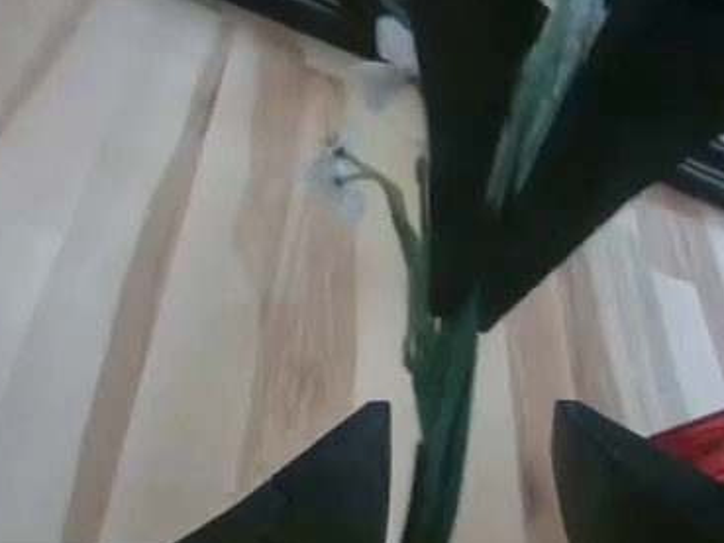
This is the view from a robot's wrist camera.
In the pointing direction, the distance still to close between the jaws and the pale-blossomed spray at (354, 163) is 0.28 metres.
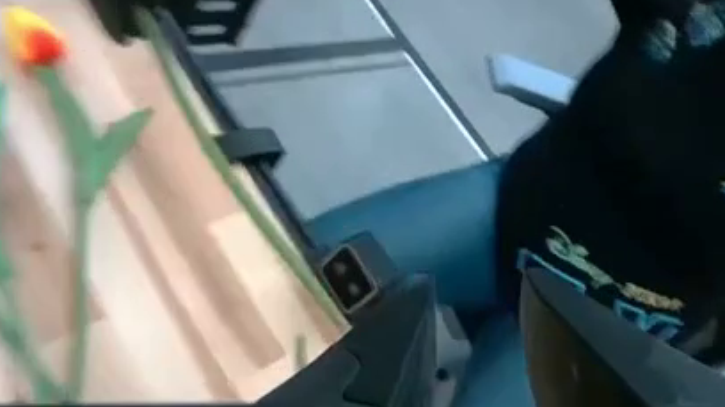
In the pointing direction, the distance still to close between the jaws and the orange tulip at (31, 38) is 0.33 metres.
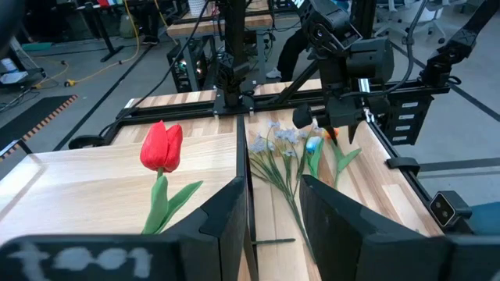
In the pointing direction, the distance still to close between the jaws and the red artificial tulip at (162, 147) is 0.10 metres.
